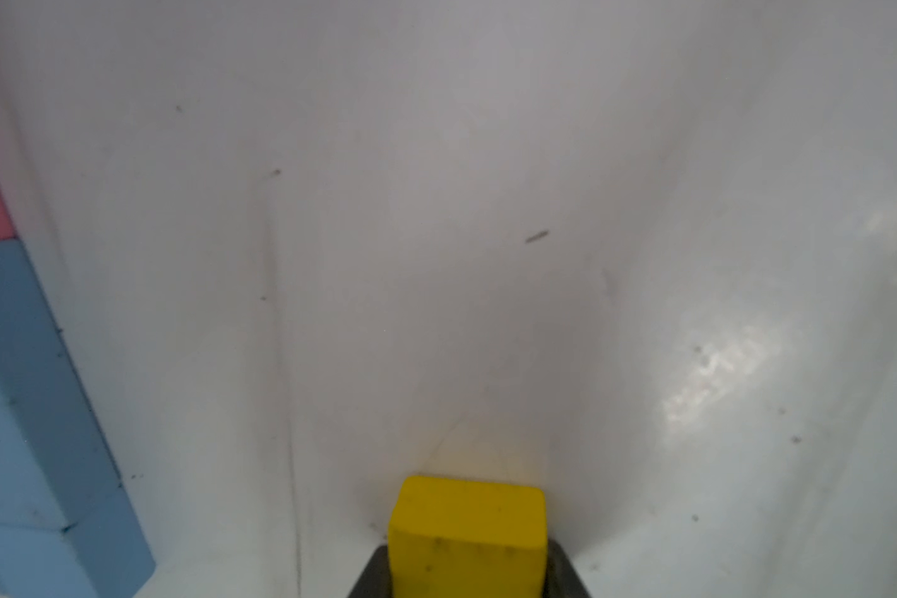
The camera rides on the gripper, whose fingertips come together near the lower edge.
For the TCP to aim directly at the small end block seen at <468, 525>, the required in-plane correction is 0.0 cm to the right and 1.9 cm up.
